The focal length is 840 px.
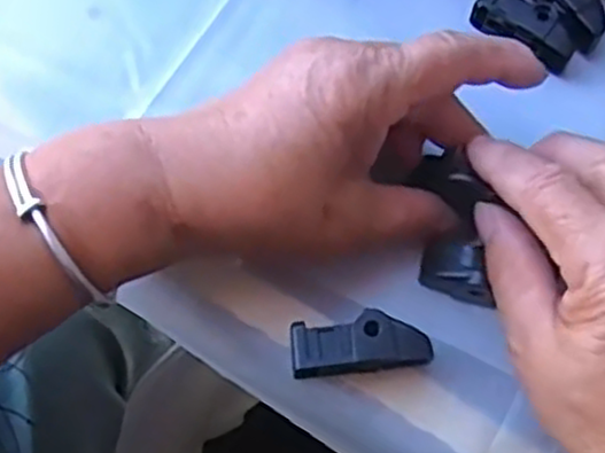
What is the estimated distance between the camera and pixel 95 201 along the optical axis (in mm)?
266

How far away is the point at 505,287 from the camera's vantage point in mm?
286

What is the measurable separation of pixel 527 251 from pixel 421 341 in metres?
0.05

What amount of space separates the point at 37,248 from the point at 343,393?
12.3 cm

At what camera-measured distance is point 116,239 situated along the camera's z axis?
26.8cm

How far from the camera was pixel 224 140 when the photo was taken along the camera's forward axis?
0.27 meters

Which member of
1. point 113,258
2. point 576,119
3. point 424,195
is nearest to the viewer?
point 113,258

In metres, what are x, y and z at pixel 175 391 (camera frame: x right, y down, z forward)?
(-0.081, 0.105, 0.533)

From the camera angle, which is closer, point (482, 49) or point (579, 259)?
point (579, 259)

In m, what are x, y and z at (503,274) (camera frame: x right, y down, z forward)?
(0.069, 0.017, 0.287)

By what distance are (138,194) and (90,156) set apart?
0.02 metres

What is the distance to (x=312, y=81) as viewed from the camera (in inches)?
10.89

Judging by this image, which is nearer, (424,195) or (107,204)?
(107,204)

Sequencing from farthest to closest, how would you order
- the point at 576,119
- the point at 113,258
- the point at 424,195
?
the point at 576,119
the point at 424,195
the point at 113,258

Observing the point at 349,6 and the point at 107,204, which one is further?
the point at 349,6

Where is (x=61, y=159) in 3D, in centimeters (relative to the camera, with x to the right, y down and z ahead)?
(-7.8, -2.2, 27.2)

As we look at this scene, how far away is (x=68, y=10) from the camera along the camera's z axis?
0.36 meters

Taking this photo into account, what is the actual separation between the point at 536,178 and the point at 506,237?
27 mm

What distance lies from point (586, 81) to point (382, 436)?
0.17 metres

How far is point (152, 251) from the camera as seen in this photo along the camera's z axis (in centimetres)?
27.6

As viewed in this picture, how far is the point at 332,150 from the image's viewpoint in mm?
274

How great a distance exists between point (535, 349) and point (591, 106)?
133 mm

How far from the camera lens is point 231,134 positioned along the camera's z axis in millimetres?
275
